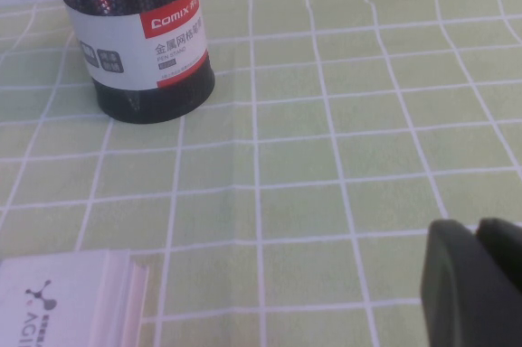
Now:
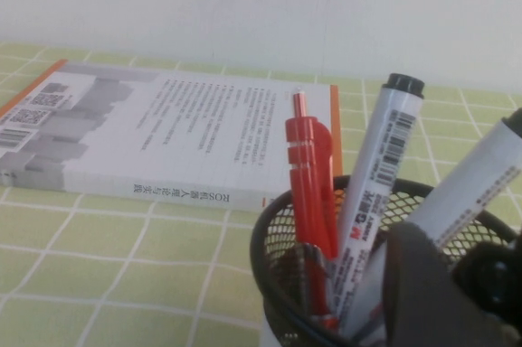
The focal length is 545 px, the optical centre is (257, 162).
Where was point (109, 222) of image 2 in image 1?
[7, 19]
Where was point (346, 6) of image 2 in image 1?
out of view
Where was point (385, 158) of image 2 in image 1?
out of view
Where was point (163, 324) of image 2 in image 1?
[47, 60]
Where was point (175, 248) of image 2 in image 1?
[53, 24]
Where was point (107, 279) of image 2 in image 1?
[9, 47]
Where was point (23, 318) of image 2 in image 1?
out of view
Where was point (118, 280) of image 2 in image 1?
[16, 46]
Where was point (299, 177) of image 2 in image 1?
out of view
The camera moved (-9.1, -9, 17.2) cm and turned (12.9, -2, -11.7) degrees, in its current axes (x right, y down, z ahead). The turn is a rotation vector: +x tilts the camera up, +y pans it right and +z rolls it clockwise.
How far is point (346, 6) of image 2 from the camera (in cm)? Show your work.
Same point in image 1: out of view, so can't triangulate
Depth ~ 54.3 cm
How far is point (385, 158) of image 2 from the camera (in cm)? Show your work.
Same point in image 1: out of view, so can't triangulate
Depth ~ 19.0 cm
